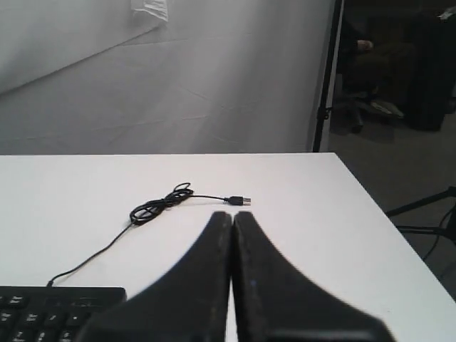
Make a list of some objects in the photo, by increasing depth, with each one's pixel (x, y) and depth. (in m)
- black keyboard: [28, 314]; 0.317 m
- black USB cable: [144, 214]; 0.487 m

